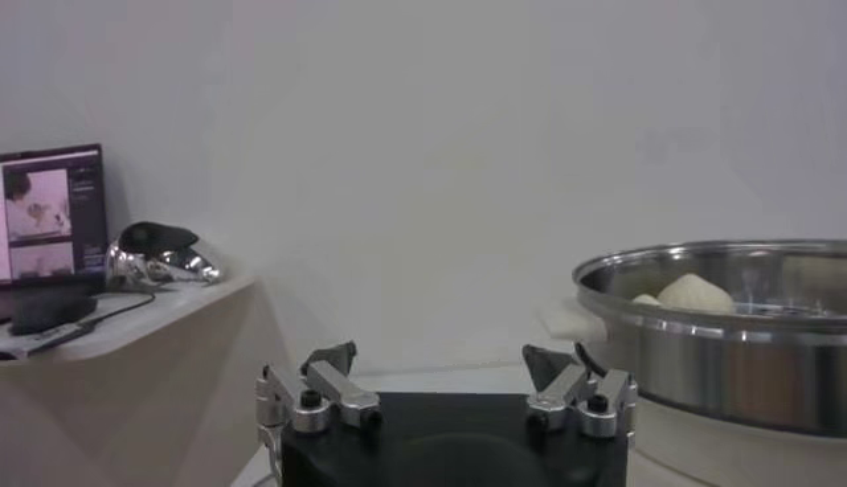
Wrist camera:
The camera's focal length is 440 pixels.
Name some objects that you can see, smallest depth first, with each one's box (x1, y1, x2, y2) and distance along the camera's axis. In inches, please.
shiny silver object: [573, 240, 847, 437], 10.3 in
white steamed bun: [658, 274, 735, 314], 18.1 in
shiny silver object: [106, 241, 224, 290], 29.3 in
laptop: [0, 144, 107, 323], 31.9 in

